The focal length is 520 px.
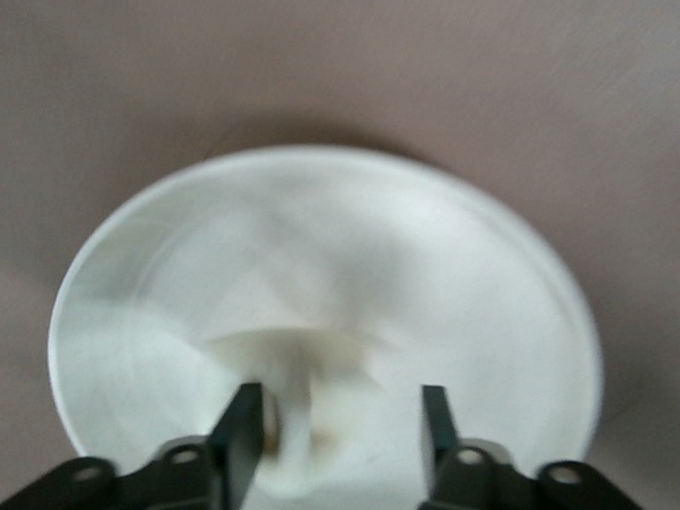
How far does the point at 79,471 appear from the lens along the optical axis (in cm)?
11.2

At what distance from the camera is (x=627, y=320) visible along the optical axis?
0.19 metres

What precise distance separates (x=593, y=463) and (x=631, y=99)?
6.12 inches

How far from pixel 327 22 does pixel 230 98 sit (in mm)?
40

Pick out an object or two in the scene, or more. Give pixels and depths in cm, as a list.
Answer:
- small cream bun (301,403): 18.8 cm
- plate (476,271): 18.3 cm

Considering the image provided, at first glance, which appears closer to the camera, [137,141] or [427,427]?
[427,427]

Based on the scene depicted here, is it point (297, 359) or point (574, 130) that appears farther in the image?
point (297, 359)

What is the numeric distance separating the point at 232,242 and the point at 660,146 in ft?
0.48

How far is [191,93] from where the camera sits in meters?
0.17

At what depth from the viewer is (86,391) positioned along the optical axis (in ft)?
0.66

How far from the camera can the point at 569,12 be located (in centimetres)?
14.7

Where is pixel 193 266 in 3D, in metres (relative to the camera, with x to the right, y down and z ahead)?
(-0.051, 0.004, 0.185)

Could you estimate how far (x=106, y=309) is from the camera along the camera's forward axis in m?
0.19

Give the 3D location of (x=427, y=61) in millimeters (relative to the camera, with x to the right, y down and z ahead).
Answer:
(27, -60, 157)

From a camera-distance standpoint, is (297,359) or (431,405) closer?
(431,405)

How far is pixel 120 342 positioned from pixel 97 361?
0.44 inches

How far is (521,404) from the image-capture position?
202 millimetres

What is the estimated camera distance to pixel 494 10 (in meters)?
0.15
